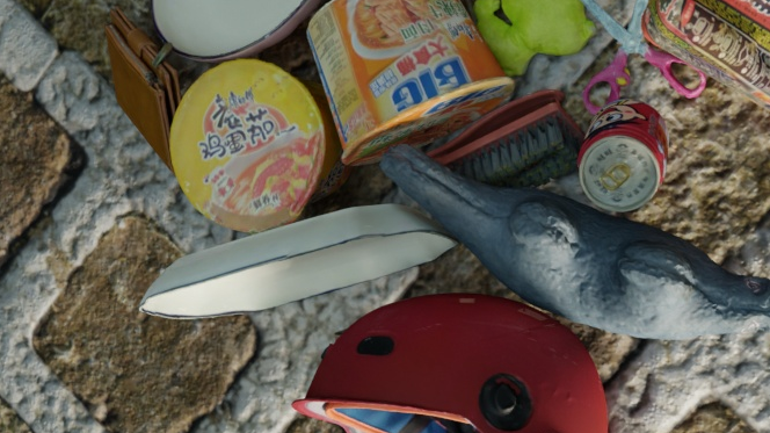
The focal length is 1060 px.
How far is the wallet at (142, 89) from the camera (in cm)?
91.6
